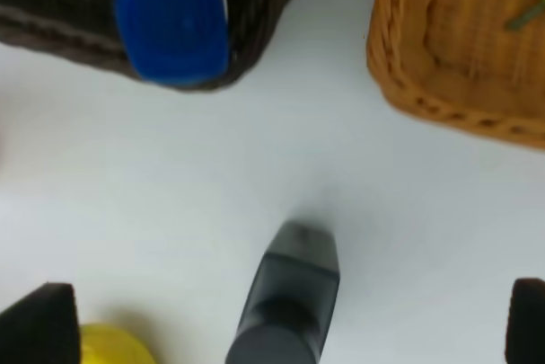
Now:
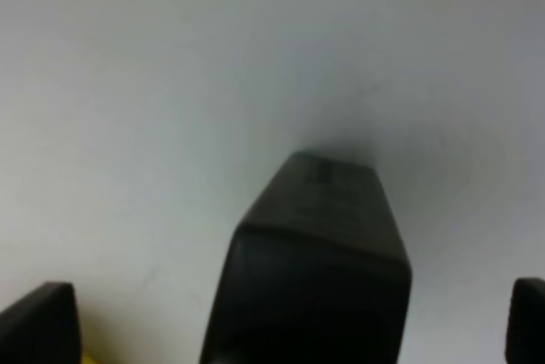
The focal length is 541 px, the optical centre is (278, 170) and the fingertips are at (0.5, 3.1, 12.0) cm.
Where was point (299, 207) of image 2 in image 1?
[292, 248]
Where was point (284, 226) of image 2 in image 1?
[284, 254]
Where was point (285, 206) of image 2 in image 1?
[283, 246]
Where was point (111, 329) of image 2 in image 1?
[155, 327]
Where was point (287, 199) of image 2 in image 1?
[284, 244]
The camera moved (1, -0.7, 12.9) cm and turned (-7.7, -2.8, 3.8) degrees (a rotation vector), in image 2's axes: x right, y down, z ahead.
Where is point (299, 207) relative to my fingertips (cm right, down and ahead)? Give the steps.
Match in image 1: (292, 248)
Lens distortion: small
With the camera's turn undone = (292, 248) rotated by (7.7, 2.8, -3.8) degrees = (321, 173)
Shift in y = 173 - 207 = -34 px
Pixels from centre = 173 - 170 = 3 px
Depth = (focal length * move down - pixels from centre * move ahead) / shift = (541 * (-0.7) - 3 * 12.9) / (-34) = (-378.7 - 38.7) / (-34) = -417.4 / (-34) = 12.3 cm
Right of the camera = (x - centre x) * depth / focal length = (299 - 278) * 12.3 / 541 = 0.5 cm
Down from the camera = (y - centre y) * depth / focal length = (207 - 170) * 12.3 / 541 = 0.8 cm
Offset = (right, down, depth) - fingertips = (0.5, 0.8, 12.3) - (0.5, 3.1, 12.0) = (0.0, -2.3, 0.3) cm
Between the fingers? no
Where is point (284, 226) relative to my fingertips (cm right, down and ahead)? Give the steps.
Match in image 1: (284, 254)
Lens distortion: small
With the camera's turn undone = (284, 254) rotated by (7.7, 2.8, -3.8) degrees = (313, 179)
Shift in y = 179 - 226 = -47 px
Pixels from centre = 179 - 170 = 9 px
Depth = (focal length * move down - pixels from centre * move ahead) / shift = (541 * (-0.7) - 9 * 12.9) / (-47) = (-378.7 - 116.1) / (-47) = -494.8 / (-47) = 10.5 cm
Right of the camera = (x - centre x) * depth / focal length = (284 - 278) * 10.5 / 541 = 0.1 cm
Down from the camera = (y - centre y) * depth / focal length = (226 - 170) * 10.5 / 541 = 1.1 cm
Offset = (right, down, depth) - fingertips = (0.1, 1.1, 10.5) - (0.5, 3.1, 12.0) = (-0.4, -2.0, -1.5) cm
Between the fingers? no
